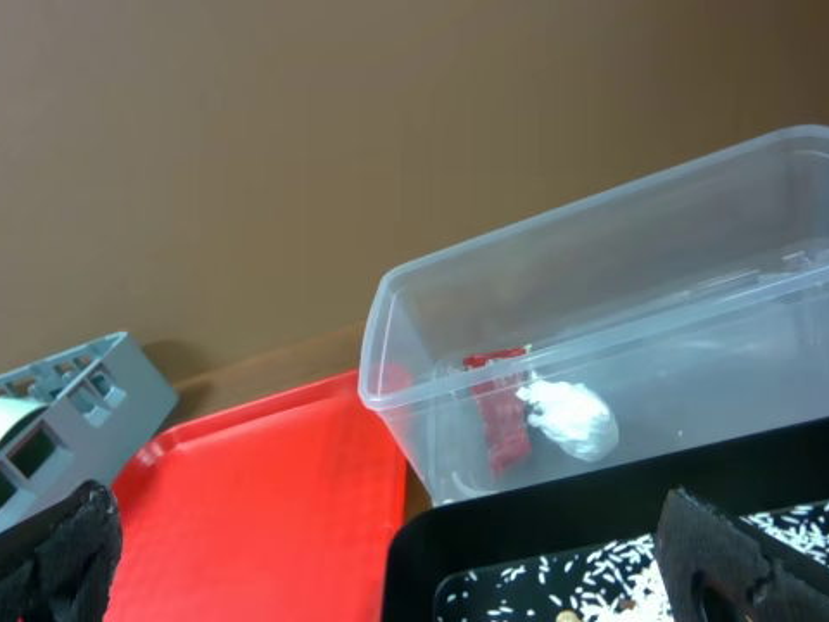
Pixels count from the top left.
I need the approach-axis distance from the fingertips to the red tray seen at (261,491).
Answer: 26.4 cm
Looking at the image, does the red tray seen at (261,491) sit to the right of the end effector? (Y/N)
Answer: N
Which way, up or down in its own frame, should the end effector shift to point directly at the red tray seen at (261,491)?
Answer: down
